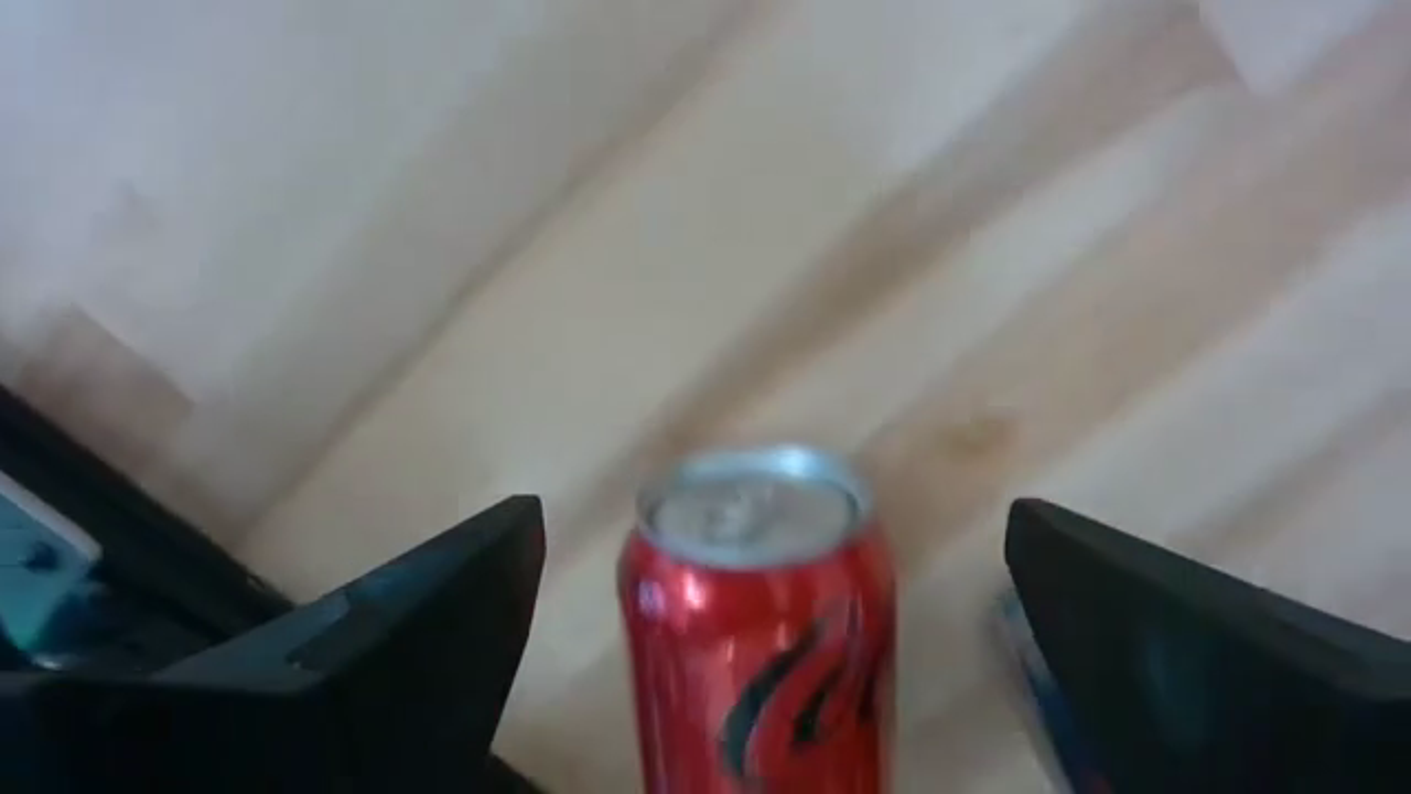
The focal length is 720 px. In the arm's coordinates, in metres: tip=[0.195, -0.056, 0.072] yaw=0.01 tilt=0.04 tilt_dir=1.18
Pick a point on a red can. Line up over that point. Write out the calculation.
Red can: pixel (757, 581)
Where the gripper would land: (746, 376)
Offset right in the image ≈ -0.001 m
Offset up in the image ≈ -0.024 m
Image right, in the arm's axes = (cos(yaw), sin(yaw)) = (cos(0.01), sin(0.01)) = (1.000, 0.010)
Image up, in the arm's axes = (-sin(yaw), cos(yaw)) = (-0.010, 1.000)
Move = offset right × image right + offset up × image up = -0.001 × (1.000, 0.010) + (-0.024) × (-0.010, 1.000) = (-0.001, -0.024) m
New position = tip + move = (0.195, -0.056) + (-0.001, -0.024) = (0.194, -0.080) m
Length of the move = √((-0.001)² + (-0.024)²) = 0.024 m
Already lined up (within 0.02 m)? 0.024 ≥ 0.02, so no
